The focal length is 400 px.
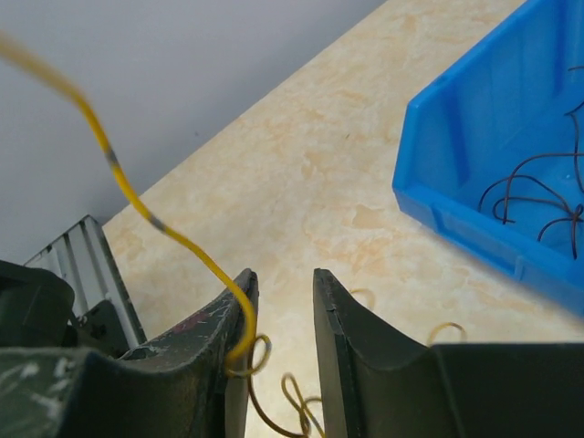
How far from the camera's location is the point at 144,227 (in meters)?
0.53

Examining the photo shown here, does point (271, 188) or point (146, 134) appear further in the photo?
point (146, 134)

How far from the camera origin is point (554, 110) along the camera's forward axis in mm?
364

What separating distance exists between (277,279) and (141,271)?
7.59 inches

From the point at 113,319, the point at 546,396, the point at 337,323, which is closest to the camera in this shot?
the point at 546,396

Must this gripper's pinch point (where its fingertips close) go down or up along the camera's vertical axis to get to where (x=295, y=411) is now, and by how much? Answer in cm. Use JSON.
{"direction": "down", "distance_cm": 12.2}

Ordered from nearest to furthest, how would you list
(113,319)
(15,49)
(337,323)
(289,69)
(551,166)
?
(337,323) < (551,166) < (113,319) < (15,49) < (289,69)

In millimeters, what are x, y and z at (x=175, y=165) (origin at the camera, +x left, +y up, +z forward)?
(192, 88, 655)

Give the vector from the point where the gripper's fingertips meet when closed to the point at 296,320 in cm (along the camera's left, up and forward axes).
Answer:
(-0.5, -6.7, 19.5)

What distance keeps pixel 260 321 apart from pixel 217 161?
279 millimetres

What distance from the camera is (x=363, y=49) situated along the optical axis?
1.949 ft

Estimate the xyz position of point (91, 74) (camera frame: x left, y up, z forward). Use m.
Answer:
(0.271, 0.196, 0.535)

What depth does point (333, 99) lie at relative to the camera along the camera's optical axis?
1.776ft

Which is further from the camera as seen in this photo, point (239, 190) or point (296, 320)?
point (239, 190)

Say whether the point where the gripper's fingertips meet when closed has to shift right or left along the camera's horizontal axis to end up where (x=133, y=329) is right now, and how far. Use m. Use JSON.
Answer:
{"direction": "left", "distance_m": 0.166}

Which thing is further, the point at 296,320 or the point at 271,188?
the point at 271,188

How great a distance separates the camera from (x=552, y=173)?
0.32 m

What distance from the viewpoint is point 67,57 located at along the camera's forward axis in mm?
512

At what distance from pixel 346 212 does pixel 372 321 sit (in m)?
0.31

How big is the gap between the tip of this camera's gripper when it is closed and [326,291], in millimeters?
35

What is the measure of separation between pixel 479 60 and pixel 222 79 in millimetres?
434

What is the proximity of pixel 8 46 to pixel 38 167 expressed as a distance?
155mm

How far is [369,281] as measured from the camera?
0.34 m

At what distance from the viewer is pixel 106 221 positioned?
2.077 feet

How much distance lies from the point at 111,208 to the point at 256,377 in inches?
16.76

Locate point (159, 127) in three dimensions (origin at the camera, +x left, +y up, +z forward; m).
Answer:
(0.205, 0.142, 0.613)

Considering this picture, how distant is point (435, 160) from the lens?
0.32m
